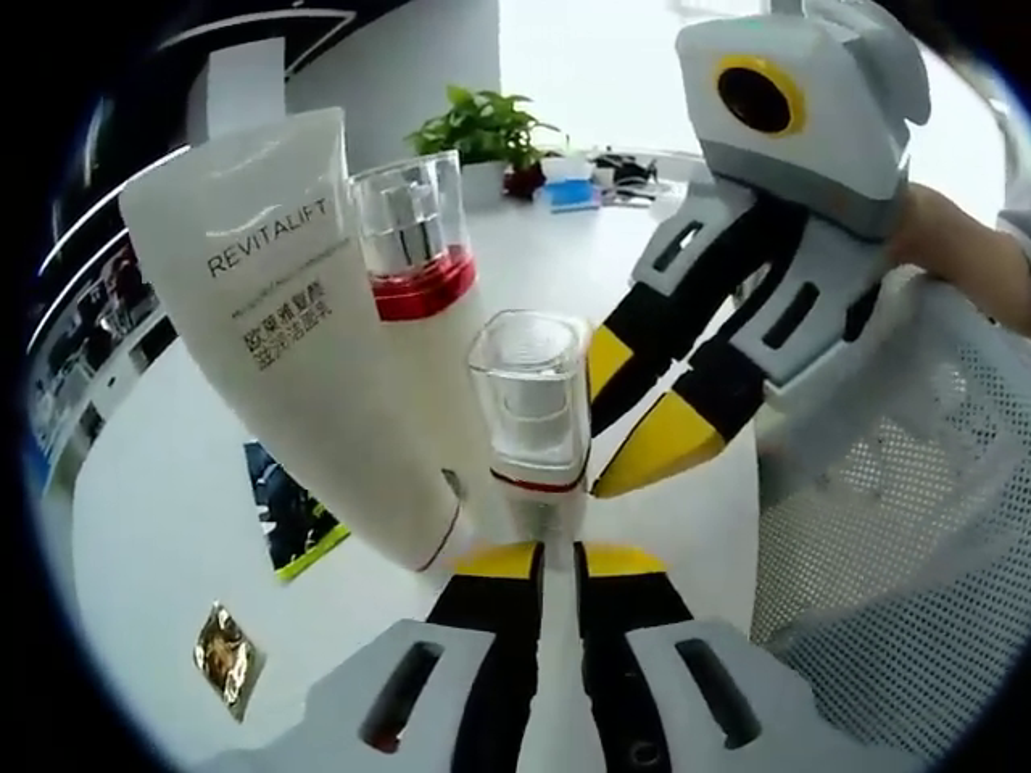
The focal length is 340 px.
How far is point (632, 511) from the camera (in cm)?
17.4
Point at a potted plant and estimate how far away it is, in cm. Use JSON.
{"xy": [488, 128], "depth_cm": 67.0}
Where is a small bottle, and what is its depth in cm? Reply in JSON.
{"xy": [527, 358], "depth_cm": 7.9}
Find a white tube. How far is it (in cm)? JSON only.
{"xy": [327, 401], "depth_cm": 6.9}
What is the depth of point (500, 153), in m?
0.704
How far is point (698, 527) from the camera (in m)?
0.163
